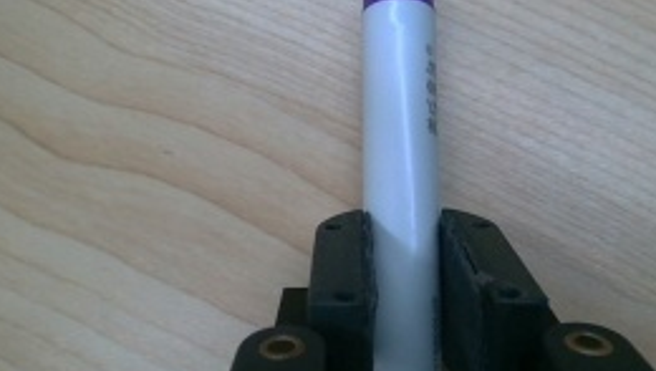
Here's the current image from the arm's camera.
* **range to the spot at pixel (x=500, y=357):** 2.7 inches
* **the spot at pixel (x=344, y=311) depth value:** 2.7 inches
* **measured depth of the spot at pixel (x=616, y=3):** 4.7 inches
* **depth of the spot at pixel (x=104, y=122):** 4.9 inches
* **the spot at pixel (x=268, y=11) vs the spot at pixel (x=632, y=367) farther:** the spot at pixel (x=268, y=11)
